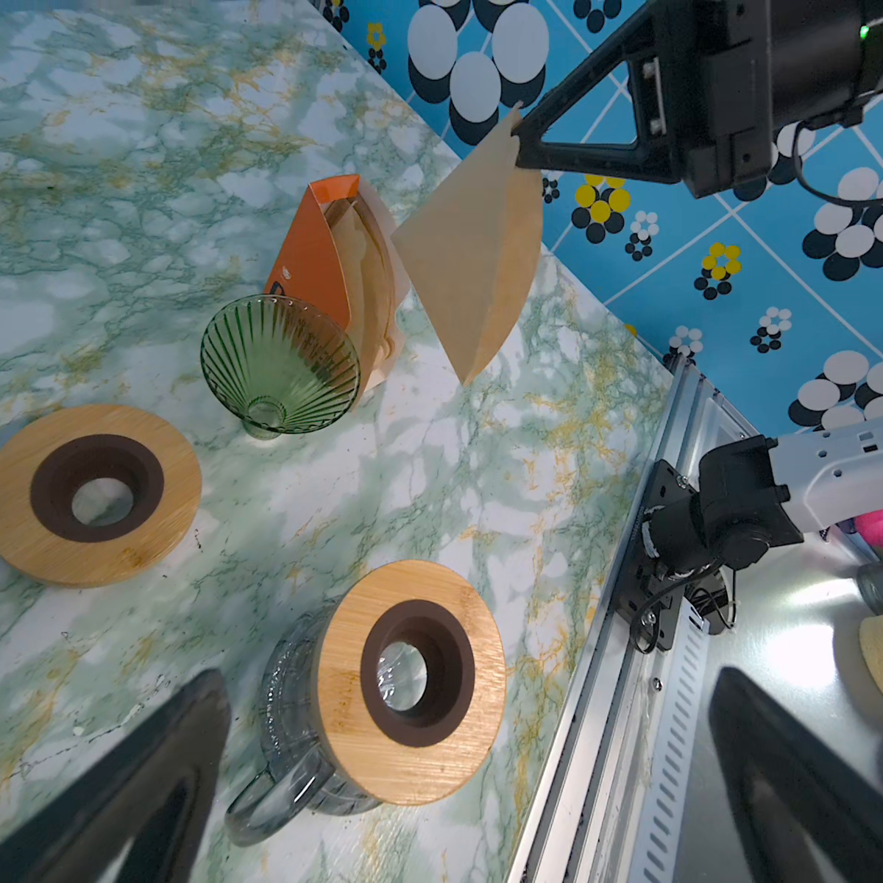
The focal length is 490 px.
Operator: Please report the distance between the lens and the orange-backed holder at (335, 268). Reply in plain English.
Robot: 34.6 cm.
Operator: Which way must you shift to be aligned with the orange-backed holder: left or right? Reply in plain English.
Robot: Left, as far as I can tell.
